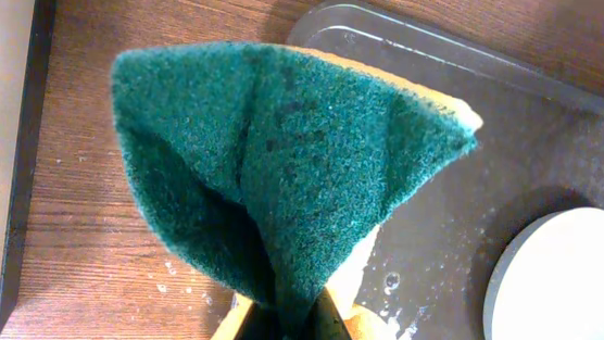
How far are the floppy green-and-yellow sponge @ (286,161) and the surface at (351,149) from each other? 0.014 m.
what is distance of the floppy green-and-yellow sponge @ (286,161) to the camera 0.077 m.
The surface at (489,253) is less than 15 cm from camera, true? No.
